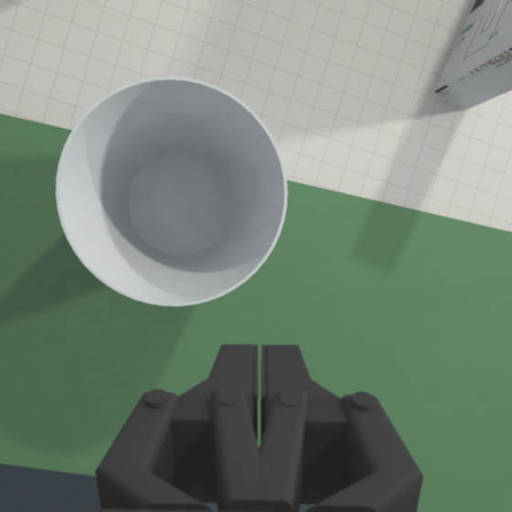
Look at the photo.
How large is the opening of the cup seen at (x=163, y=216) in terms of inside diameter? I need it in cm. 9.4cm
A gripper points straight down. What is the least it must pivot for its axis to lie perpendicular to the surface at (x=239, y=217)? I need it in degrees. 77°
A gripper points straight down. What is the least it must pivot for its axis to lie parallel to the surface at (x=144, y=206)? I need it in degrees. 90°
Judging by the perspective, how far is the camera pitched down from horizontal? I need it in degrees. 82°
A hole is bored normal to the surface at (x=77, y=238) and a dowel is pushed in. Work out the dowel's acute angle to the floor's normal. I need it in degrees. 85°
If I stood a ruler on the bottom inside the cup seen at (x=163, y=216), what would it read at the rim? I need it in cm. 8.9cm
